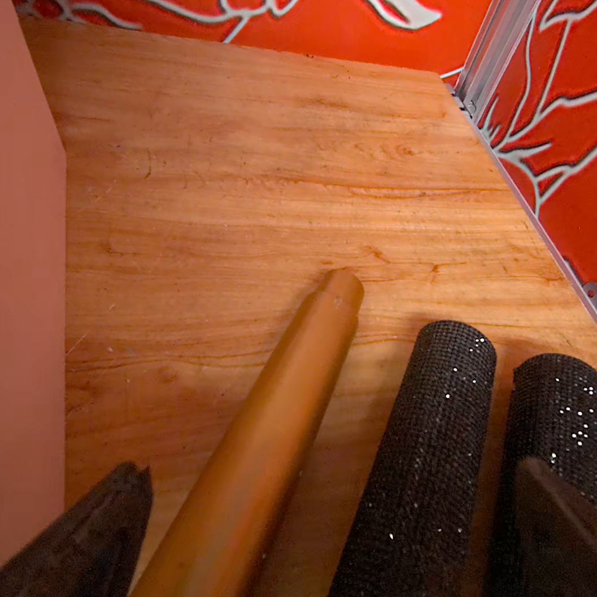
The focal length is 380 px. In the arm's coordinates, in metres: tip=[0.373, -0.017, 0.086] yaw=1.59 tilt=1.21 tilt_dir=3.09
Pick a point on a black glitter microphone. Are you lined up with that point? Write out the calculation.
Black glitter microphone: pixel (404, 553)
Where the gripper would land if lowered vertically: (295, 540)
Offset right in the picture ~ 0.034 m
Offset up in the picture ~ -0.007 m
Picture right, in the arm's axes = (cos(yaw), sin(yaw)) = (cos(1.59), sin(1.59)) = (-0.019, 1.000)
Picture up, in the arm's axes = (-sin(yaw), cos(yaw)) = (-1.000, -0.019)
Move = offset right * picture right + offset up * picture up = 0.034 * (-0.019, 1.000) + (-0.007) * (-1.000, -0.019) = (0.006, 0.034) m
New position = tip + move = (0.373, -0.017) + (0.006, 0.034) = (0.379, 0.017) m
Length of the move = sqrt(0.006**2 + 0.034**2) = 0.035 m
Lined up (within 0.02 m)? 0.035 >= 0.02, so no
